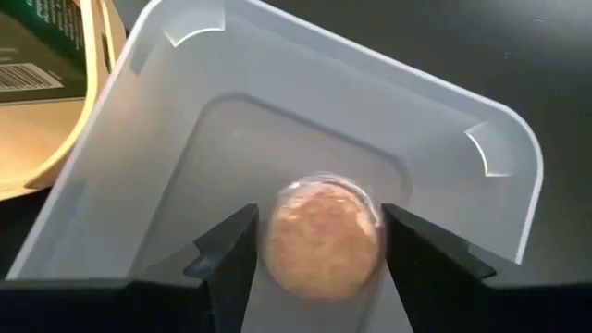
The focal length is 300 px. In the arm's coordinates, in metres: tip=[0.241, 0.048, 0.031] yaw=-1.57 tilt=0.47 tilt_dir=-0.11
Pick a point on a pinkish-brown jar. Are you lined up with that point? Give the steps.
Pinkish-brown jar: pixel (323, 238)
Spot straight below the gripper: (324, 218)
Error right in the image ≈ -0.004 m
Error up in the image ≈ -0.004 m
Image right, in the arm's axes = (cos(yaw), sin(yaw)) = (cos(-1.57), sin(-1.57)) = (0.001, -1.000)
Image up, in the arm's axes = (-sin(yaw), cos(yaw)) = (1.000, 0.001)
Move = error right × image right + error up × image up = -0.004 × (0.001, -1.000) + (-0.004) × (1.000, 0.001) = (-0.004, 0.004) m
New position = tip + move = (0.241, 0.048) + (-0.004, 0.004) = (0.237, 0.052) m
Length of the move = √((-0.004)² + 0.004²) = 0.006 m
Lined up (within 0.02 m)? 0.006 < 0.02, so yes
